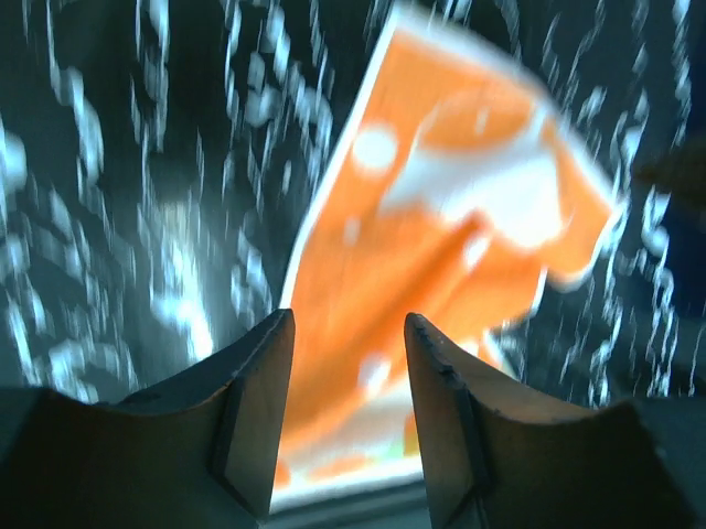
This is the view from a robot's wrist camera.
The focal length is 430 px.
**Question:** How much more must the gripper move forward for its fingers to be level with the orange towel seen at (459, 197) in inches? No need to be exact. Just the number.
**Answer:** 6

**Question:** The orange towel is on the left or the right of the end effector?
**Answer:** right

